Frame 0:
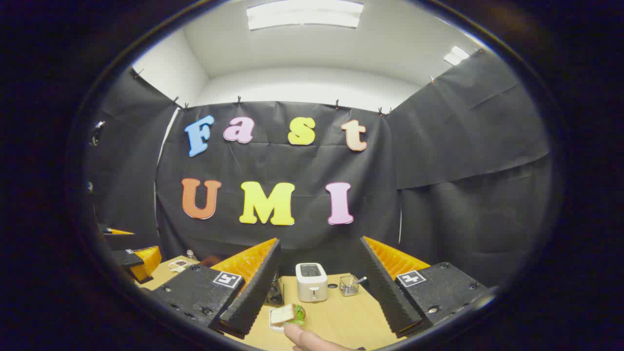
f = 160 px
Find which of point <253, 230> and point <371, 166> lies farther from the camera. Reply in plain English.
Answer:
Looks like point <371, 166>.
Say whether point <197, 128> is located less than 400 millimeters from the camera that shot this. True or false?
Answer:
False
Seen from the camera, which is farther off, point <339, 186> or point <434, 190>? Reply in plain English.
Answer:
Point <339, 186> is further away.
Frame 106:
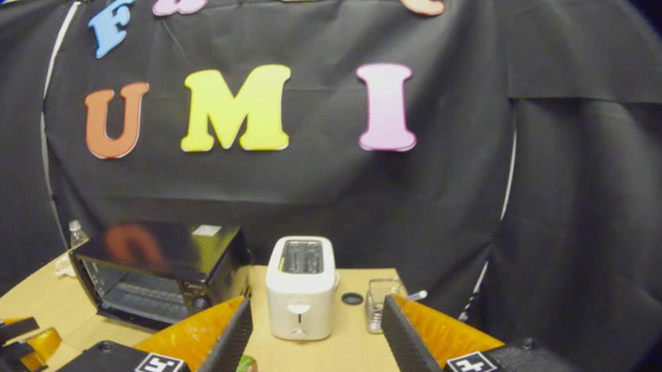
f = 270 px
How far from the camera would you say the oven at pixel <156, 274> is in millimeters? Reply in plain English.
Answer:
The camera is 345 millimeters from the oven at pixel <156, 274>.
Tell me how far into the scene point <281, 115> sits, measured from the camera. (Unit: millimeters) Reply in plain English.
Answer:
I'd estimate 780 millimeters.
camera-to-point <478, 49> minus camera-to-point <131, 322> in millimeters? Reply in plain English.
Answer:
363 millimeters, approximately.
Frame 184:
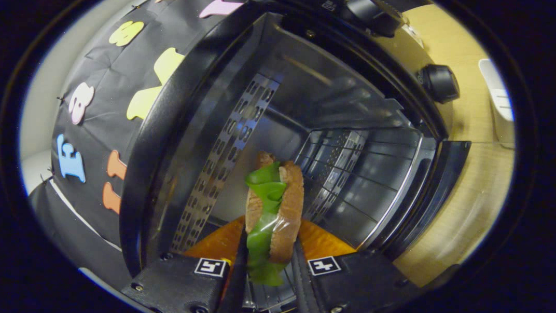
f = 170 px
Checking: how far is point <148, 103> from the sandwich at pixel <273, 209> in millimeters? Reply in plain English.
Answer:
Somewhere around 666 millimeters.
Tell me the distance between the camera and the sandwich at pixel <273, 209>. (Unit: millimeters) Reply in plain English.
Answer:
97 millimeters, roughly.
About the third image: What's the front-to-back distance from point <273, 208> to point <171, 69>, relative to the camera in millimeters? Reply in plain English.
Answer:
Point <171, 69> is 355 millimeters farther back.
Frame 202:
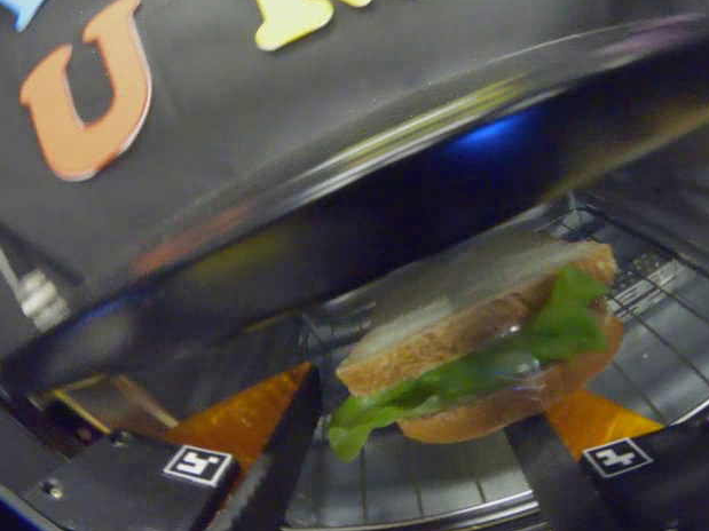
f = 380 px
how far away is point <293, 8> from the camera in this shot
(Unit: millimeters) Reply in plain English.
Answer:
Point <293, 8> sits about 410 millimeters away.
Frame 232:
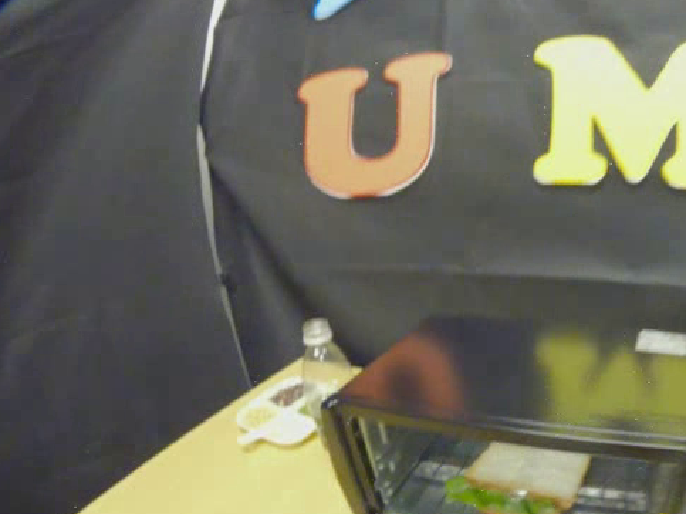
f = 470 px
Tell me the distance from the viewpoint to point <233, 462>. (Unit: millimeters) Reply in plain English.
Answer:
Approximately 569 millimeters.
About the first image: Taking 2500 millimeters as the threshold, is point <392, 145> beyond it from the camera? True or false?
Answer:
False
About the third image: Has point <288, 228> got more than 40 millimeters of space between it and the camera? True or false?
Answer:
True
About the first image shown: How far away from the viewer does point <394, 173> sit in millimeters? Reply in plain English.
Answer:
Estimated at 1062 millimeters.
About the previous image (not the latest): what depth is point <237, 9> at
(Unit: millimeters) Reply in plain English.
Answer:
Somewhere near 405 millimeters.
